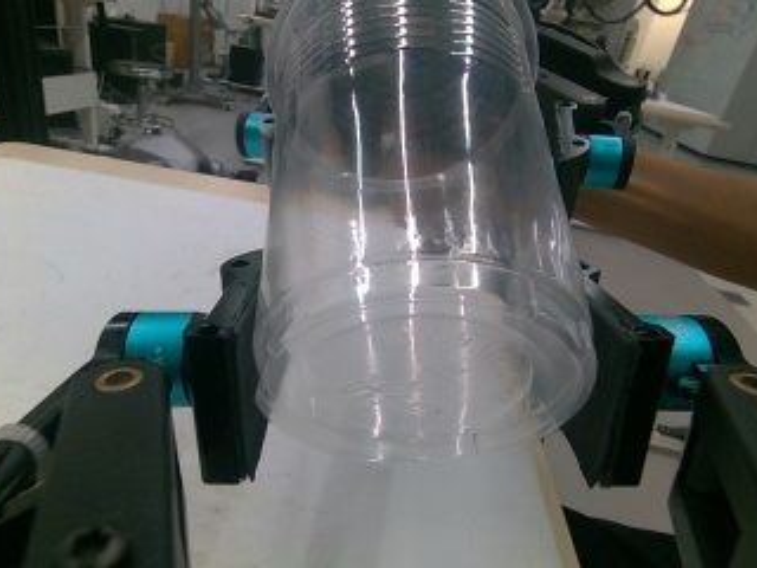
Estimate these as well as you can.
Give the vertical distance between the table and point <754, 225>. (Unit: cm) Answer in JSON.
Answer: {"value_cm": 12.5}
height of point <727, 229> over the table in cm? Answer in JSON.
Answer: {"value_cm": 12.0}
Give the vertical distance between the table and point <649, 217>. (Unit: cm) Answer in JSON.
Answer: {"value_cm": 11.7}
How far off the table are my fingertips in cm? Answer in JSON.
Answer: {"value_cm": 12.7}
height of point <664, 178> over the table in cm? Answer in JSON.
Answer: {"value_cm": 14.0}
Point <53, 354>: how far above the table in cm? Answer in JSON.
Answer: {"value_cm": 0.0}
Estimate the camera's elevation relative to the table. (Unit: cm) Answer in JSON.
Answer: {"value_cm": 18.1}
